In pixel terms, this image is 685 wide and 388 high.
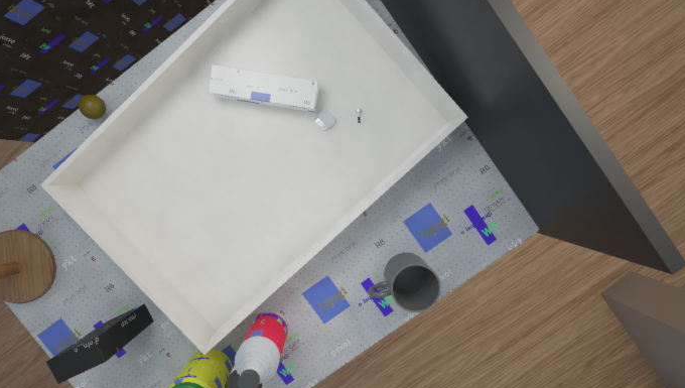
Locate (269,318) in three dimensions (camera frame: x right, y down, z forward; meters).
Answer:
(-0.132, 0.225, 0.705)

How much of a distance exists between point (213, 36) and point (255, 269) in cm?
41.9

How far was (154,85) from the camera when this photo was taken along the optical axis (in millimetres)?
660

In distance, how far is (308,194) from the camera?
0.736 meters

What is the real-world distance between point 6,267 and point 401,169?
72.3cm

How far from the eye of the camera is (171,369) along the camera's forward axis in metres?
0.753

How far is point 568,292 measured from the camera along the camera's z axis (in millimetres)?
1702

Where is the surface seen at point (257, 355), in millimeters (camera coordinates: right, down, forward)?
(-129, 243, 589)

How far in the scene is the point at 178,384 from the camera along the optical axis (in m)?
0.627

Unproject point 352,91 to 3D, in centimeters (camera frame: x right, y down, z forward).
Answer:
(1.6, -18.4, 72.7)

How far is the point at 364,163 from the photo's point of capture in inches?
28.93

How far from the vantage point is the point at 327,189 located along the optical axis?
73.6cm

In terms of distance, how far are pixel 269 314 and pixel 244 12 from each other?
539 millimetres

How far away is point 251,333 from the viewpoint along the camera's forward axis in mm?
650

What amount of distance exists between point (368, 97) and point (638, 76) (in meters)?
1.487

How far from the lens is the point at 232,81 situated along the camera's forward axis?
681 mm

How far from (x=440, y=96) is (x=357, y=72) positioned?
0.159 m
